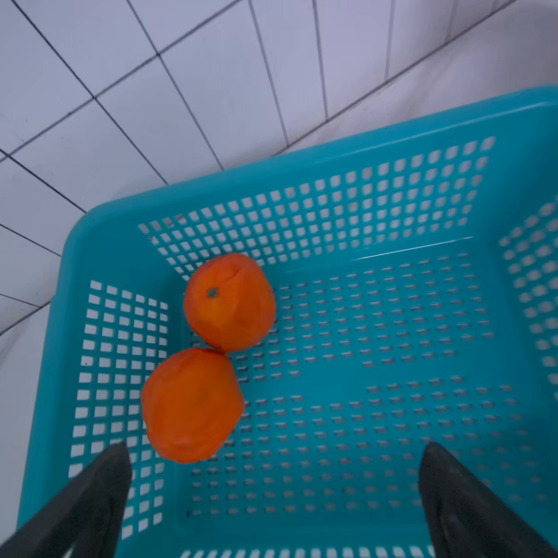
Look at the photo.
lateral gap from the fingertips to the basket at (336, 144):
right by 4 centimetres
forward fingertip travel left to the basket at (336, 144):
15 centimetres
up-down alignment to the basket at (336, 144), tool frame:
up by 7 centimetres
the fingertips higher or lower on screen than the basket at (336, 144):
lower
